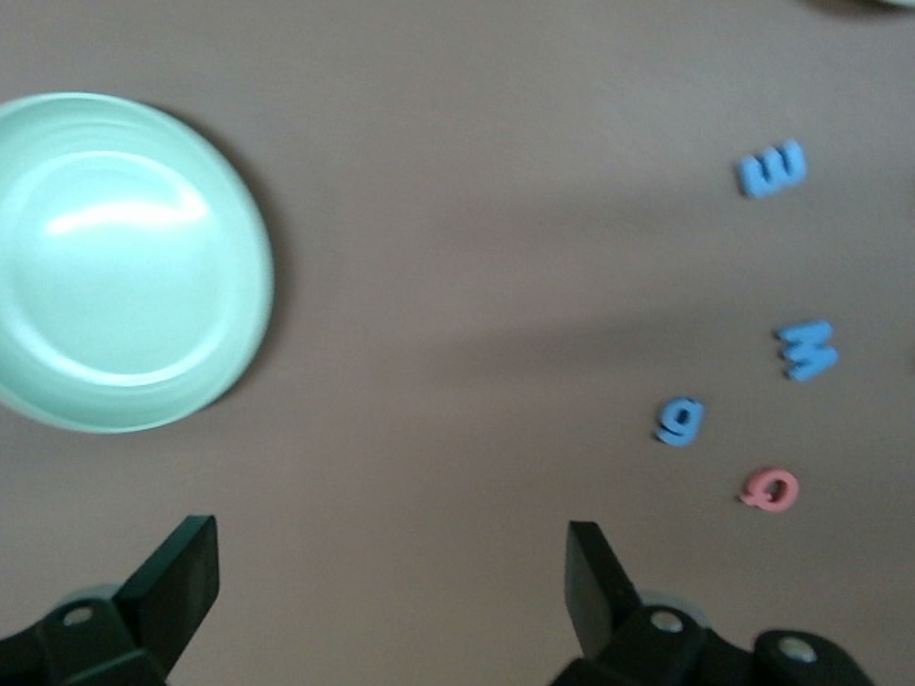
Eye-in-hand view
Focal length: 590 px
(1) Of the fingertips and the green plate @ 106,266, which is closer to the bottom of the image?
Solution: the fingertips
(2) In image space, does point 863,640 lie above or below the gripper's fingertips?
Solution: below
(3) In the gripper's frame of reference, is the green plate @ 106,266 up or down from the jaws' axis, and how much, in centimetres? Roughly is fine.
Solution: up 8
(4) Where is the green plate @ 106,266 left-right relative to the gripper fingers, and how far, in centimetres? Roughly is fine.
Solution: left 19
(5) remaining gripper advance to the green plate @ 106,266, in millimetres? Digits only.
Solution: 206
